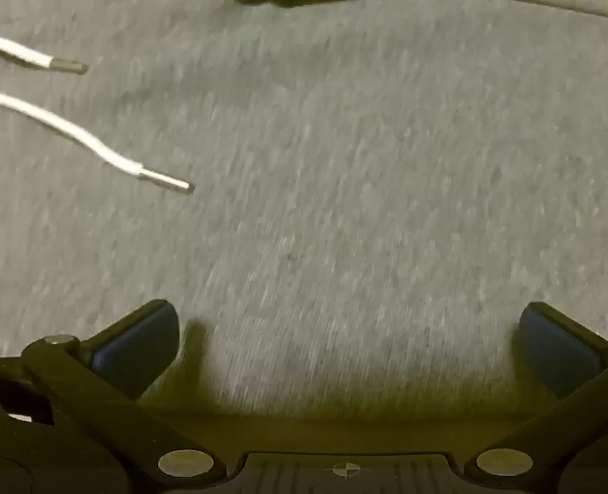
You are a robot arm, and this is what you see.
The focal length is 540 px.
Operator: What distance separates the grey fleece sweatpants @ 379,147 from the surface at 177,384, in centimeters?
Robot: 11.7
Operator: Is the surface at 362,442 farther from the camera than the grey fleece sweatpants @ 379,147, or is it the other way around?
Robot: grey fleece sweatpants @ 379,147
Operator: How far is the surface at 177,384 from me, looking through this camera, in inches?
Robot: 6.8
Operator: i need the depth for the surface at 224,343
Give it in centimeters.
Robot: 17.7
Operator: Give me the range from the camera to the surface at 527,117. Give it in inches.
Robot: 8.2
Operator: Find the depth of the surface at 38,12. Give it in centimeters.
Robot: 28.1
